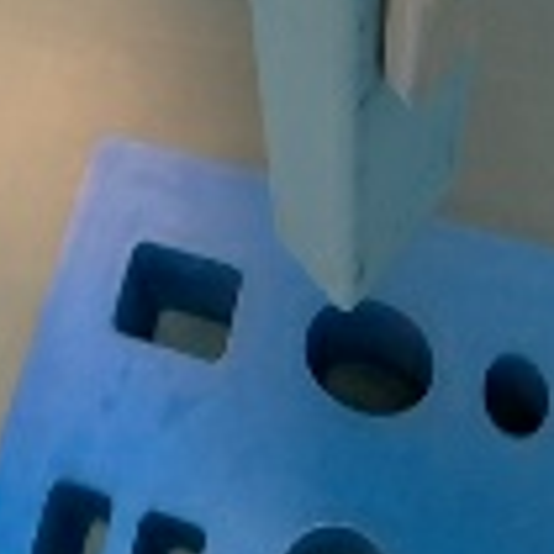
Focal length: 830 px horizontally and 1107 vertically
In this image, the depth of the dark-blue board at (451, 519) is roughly 27 centimeters.
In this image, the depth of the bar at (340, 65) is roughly 14 centimeters.
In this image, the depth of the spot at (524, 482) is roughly 27 centimeters.
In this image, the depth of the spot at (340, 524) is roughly 27 centimeters.
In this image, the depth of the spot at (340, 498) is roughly 28 centimeters.
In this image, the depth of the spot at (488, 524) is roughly 27 centimeters.
